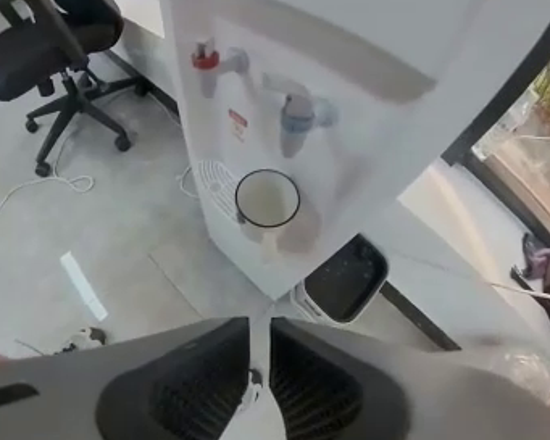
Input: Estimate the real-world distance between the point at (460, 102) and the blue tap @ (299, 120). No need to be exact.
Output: roughly 10 cm
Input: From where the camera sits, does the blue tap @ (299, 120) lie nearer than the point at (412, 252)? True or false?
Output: True
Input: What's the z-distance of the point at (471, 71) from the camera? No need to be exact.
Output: Close to 9 cm.
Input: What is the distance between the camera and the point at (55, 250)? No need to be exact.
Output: About 71 cm from the camera.
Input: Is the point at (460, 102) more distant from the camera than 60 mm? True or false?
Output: True
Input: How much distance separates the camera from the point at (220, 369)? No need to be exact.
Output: Approximately 9 cm.
